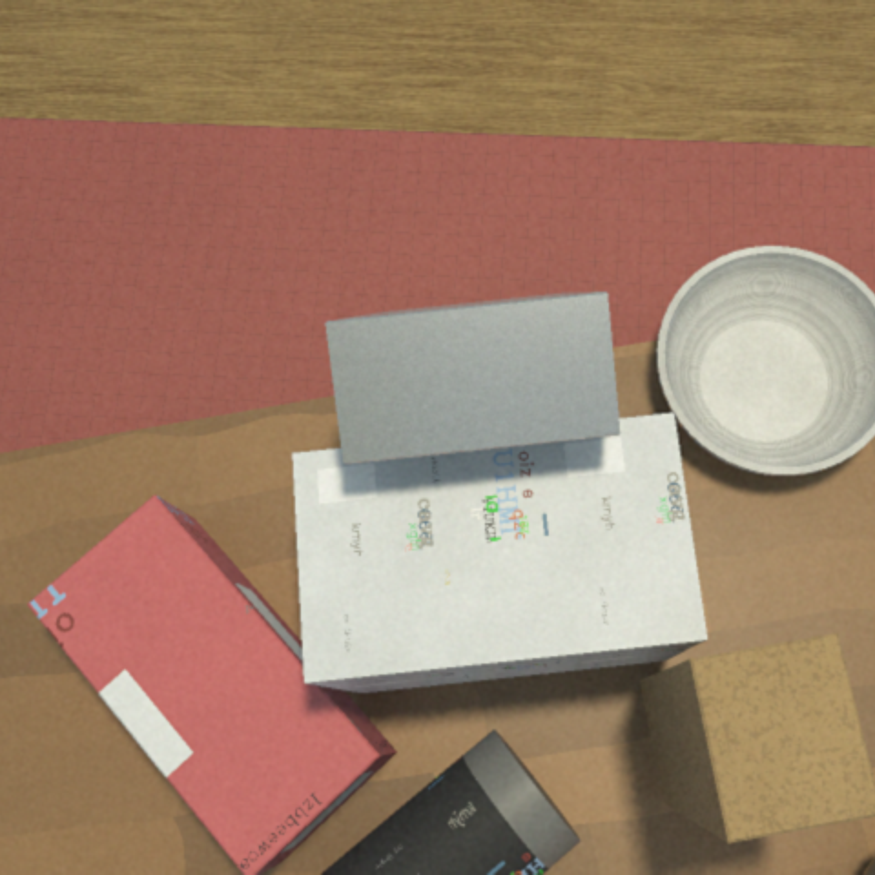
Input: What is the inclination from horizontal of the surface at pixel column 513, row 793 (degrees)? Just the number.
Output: 8
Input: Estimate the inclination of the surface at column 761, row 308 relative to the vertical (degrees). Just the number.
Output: 48
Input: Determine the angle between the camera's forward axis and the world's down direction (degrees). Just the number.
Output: 16
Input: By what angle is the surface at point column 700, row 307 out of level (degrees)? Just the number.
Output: 56
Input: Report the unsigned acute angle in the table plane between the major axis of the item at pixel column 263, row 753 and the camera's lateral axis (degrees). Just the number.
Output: 48
